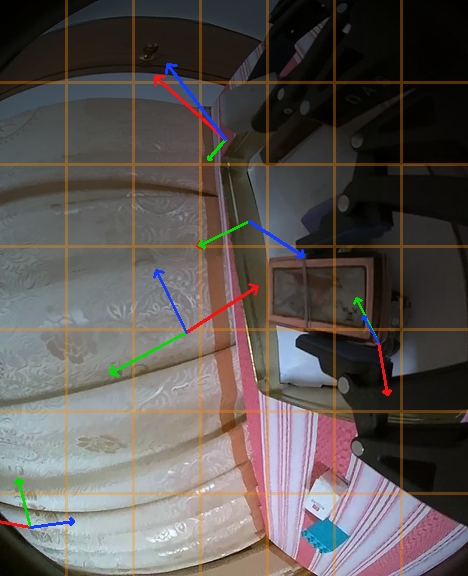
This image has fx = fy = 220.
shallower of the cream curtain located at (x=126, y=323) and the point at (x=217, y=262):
cream curtain located at (x=126, y=323)
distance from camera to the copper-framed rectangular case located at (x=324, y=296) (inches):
4.1
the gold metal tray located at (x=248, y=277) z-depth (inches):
9.6
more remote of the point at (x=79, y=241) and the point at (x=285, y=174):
point at (x=79, y=241)
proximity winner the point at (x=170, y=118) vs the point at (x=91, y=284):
point at (x=91, y=284)
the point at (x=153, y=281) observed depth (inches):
11.9
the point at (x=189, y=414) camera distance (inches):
12.5
